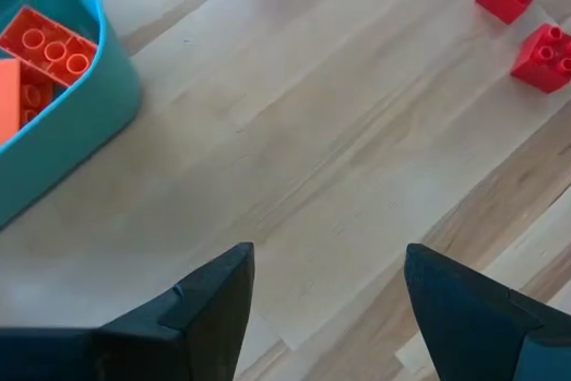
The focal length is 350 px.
By how much should the gripper move forward to bring its tips level with the orange block at x=50, y=47?
A) 26.5cm
B) 14.3cm
Answer: B)
How far must the arm move sideways so the gripper is aligned with the orange block at x=50, y=47?
A) right: 17.1cm
B) left: 17.1cm
Answer: B)
